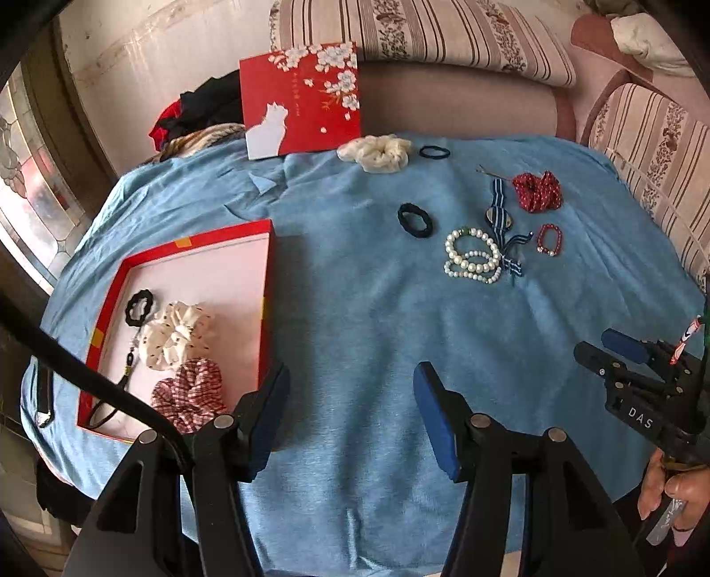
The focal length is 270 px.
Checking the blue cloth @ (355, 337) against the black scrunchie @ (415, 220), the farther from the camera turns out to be the black scrunchie.
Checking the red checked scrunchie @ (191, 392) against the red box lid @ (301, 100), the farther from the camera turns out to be the red box lid.
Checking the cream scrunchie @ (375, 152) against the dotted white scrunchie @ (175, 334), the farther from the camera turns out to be the cream scrunchie.
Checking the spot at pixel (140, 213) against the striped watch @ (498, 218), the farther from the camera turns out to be the spot at pixel (140, 213).
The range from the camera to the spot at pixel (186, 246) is 32.4 cm.
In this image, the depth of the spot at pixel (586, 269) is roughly 27.2 cm.
